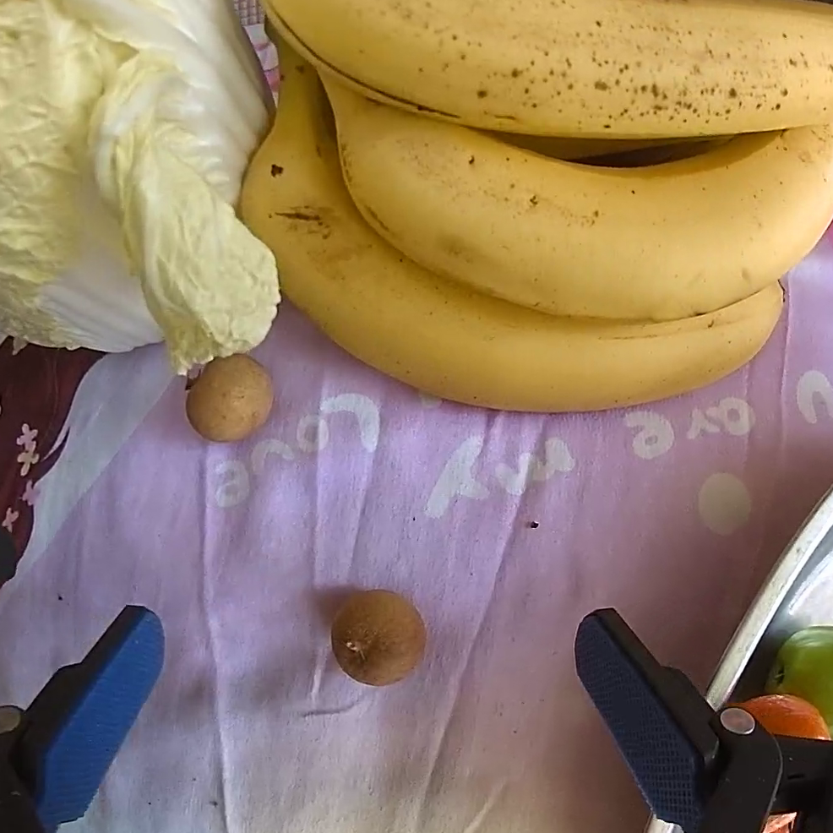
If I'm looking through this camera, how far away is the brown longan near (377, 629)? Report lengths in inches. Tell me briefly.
From where the picture was taken, the brown longan near (377, 629) is about 6 inches away.
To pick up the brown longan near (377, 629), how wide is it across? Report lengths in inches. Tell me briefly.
A grasp on the brown longan near (377, 629) requires a jaw opening of about 1 inch.
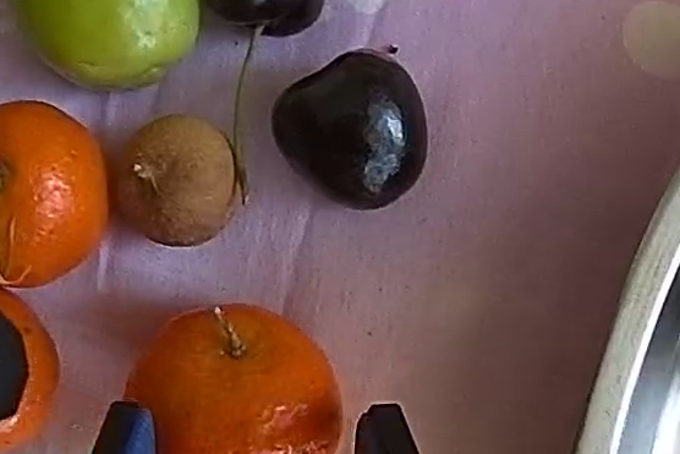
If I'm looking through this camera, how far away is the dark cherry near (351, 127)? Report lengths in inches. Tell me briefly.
From where the picture was taken, the dark cherry near (351, 127) is about 6 inches away.
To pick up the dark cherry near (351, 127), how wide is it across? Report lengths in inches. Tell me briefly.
A grasp on the dark cherry near (351, 127) requires a jaw opening of about 1 inch.
